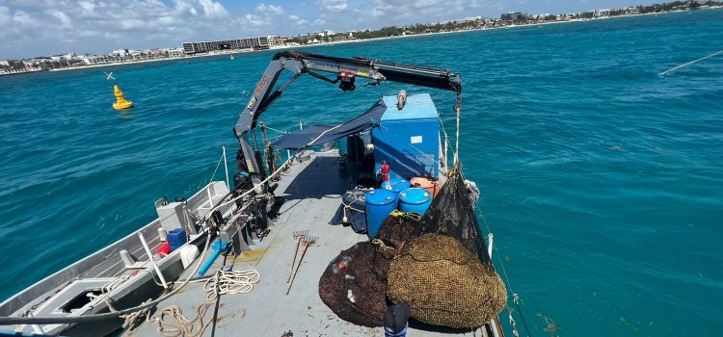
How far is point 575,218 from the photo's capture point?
43.8ft

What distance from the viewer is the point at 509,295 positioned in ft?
33.0

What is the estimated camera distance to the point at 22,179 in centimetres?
2333

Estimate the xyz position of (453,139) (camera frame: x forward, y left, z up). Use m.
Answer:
(24.14, -7.07, 2.26)

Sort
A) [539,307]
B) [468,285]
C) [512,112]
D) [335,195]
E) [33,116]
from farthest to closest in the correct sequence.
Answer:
[33,116], [512,112], [335,195], [539,307], [468,285]

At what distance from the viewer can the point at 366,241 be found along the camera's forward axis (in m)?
8.94

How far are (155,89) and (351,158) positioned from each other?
74.1 m

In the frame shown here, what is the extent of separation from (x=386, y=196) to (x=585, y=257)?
8.07 m

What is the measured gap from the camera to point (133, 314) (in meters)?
7.19

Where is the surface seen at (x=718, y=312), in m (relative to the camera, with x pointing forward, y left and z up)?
(9.03, -10.26, -4.14)

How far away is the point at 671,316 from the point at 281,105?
39567mm

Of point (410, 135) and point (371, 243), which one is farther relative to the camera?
point (410, 135)

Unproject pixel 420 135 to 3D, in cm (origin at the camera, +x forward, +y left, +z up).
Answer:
(1041, -196, 110)

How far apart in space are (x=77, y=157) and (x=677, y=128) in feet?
153

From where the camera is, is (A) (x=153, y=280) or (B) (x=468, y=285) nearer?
(B) (x=468, y=285)

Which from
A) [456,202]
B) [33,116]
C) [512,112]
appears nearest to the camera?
[456,202]

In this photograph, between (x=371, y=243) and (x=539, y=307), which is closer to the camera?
(x=371, y=243)

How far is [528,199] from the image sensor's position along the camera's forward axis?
49.3 feet

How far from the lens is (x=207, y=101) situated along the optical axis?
47.6 m

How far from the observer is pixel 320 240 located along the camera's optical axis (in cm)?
959

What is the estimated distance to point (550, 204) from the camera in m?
14.5

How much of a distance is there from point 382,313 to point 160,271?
19.9 feet

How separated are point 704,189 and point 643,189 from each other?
2.50 meters
